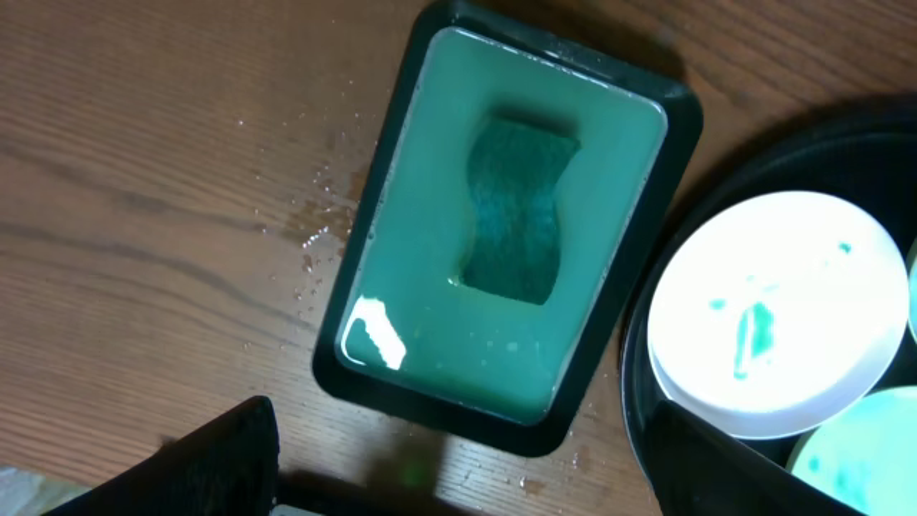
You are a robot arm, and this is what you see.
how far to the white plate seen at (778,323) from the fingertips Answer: Looks like 0.346 m.
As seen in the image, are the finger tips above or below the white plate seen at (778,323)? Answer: In the image, the finger tips are below the white plate seen at (778,323).
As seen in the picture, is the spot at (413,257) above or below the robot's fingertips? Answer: The spot at (413,257) appears above the robot's fingertips in the picture.
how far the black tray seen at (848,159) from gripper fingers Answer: The black tray seen at (848,159) is 0.367 m away.
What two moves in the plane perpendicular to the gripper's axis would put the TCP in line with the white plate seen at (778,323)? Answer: The alignment correction needed for the white plate seen at (778,323) in the gripper's frame is 0.238 m right and 0.124 m down.
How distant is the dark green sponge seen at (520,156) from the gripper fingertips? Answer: I estimate 0.234 m.
